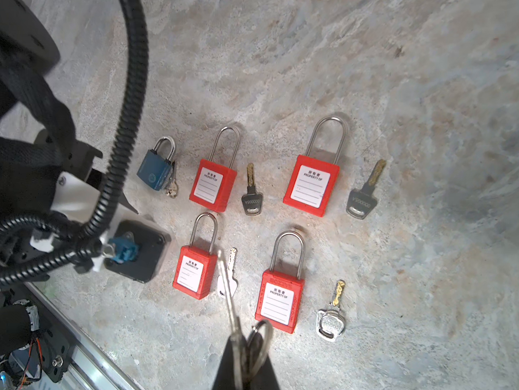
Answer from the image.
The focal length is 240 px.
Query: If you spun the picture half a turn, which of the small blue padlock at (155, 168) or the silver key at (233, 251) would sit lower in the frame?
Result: the small blue padlock
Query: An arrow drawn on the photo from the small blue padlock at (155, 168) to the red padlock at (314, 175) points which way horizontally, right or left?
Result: right
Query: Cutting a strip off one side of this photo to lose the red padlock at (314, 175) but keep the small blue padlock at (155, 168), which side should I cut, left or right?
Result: right
